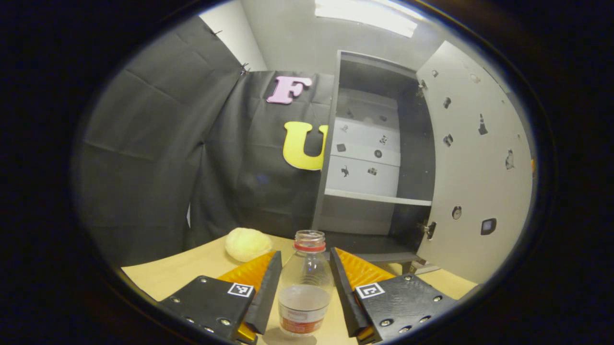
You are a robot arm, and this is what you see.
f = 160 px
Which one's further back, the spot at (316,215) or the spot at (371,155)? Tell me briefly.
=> The spot at (371,155) is more distant.
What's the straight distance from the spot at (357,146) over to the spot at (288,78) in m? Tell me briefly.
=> I'd say 0.884 metres.
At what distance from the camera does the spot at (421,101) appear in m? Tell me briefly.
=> Roughly 0.434 metres from the viewpoint.
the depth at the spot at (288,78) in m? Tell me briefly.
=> Roughly 1.008 metres.
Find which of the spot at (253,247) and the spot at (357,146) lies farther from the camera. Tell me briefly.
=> Farther: the spot at (357,146)
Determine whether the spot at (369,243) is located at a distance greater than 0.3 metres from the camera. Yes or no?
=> yes
